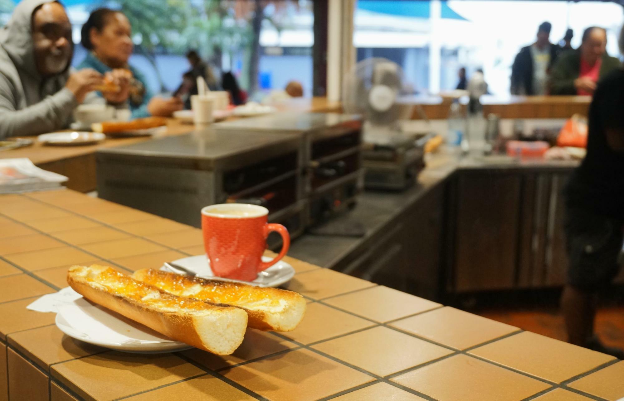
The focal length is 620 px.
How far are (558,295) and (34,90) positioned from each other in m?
3.69

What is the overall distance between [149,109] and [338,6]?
2.66 meters

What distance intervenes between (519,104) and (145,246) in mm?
4416

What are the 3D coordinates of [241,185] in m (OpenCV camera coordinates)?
(-0.20, -0.04, 1.81)

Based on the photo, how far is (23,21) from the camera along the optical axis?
96.9 inches

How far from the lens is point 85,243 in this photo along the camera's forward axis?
1243mm

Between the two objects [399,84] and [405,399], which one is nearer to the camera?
[405,399]

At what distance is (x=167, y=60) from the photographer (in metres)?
7.28

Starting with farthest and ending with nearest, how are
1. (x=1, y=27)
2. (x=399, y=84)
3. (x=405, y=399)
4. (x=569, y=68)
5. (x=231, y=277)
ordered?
(x=569, y=68) > (x=399, y=84) > (x=1, y=27) > (x=231, y=277) > (x=405, y=399)

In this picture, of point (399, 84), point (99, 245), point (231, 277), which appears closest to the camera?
point (231, 277)

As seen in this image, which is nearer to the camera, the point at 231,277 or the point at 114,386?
the point at 114,386

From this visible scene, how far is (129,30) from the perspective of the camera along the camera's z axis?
3418mm

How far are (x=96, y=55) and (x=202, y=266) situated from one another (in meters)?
2.69

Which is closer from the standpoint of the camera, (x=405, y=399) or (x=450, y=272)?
(x=405, y=399)

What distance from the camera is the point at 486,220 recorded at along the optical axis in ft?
13.6

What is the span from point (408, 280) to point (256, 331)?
2.55 metres

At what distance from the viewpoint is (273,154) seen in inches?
78.2

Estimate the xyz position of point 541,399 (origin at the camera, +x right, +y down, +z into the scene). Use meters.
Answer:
(0.24, 0.21, 0.65)

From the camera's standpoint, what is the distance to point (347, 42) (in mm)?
5453

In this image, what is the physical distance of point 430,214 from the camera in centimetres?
374

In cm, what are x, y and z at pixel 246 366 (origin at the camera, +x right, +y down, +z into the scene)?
(-8, 19, 73)

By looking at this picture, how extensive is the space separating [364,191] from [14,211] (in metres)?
2.29

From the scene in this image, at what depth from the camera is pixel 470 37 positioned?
7.28 metres
